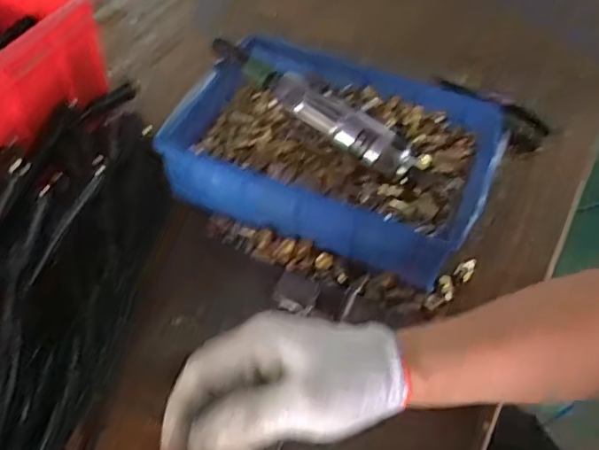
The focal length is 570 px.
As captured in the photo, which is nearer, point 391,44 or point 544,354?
point 544,354

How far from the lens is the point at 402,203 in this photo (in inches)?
20.56

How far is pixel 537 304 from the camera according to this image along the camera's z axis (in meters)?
0.413

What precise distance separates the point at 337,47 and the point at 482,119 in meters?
0.360

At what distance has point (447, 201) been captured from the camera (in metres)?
0.524

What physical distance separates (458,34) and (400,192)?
318 millimetres

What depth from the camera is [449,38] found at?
74.3 centimetres

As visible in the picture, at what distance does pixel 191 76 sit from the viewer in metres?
0.734

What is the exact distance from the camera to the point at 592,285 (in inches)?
16.81

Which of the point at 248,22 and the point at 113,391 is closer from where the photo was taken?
the point at 113,391

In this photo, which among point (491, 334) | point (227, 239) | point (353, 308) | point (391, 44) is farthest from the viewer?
point (391, 44)

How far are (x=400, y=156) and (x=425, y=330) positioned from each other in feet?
0.626

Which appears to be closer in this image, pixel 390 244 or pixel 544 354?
pixel 544 354

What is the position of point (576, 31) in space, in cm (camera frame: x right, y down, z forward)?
(48.1, -33.6, 98.4)

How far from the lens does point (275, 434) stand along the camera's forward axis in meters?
0.324

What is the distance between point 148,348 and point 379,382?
203 millimetres

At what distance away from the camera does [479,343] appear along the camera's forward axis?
0.390m

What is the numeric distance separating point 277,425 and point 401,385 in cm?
8.3

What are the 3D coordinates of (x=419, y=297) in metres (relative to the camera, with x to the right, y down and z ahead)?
(0.110, 0.066, 0.518)

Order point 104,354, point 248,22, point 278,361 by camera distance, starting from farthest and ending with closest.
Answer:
point 248,22 → point 104,354 → point 278,361

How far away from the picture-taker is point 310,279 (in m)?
0.529

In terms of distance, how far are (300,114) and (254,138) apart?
2.68 inches

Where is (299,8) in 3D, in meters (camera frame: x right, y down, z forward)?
(0.001, -0.302, 0.789)
